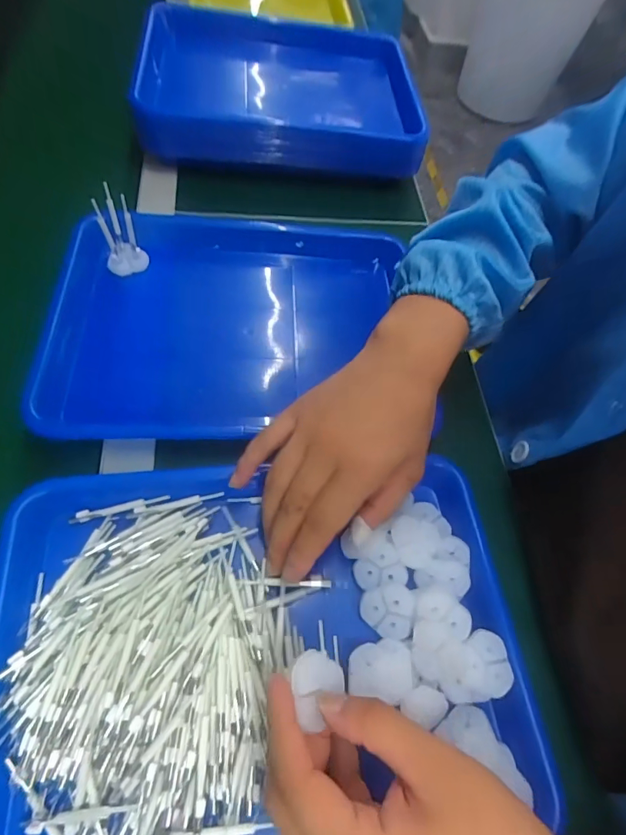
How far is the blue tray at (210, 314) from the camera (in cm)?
41.7
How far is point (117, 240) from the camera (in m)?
0.40
